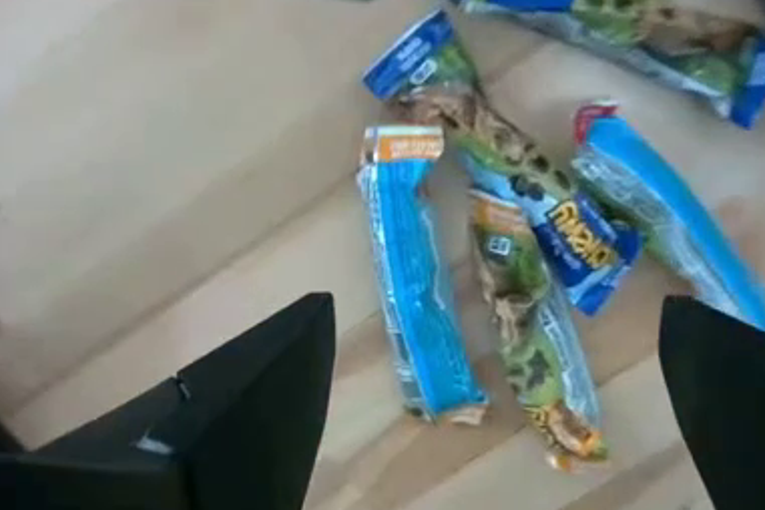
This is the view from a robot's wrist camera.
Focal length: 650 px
(1) With respect to the yellow name seen at (607, 13), does a rightward slide of the gripper in the camera image move it toward it or away from it? Answer in JSON.
Solution: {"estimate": "toward it"}
(2) Which vertical edge of the picture, left or right, is furthest from the yellow name seen at (607, 13)? Answer in JSON.
Solution: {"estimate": "left"}
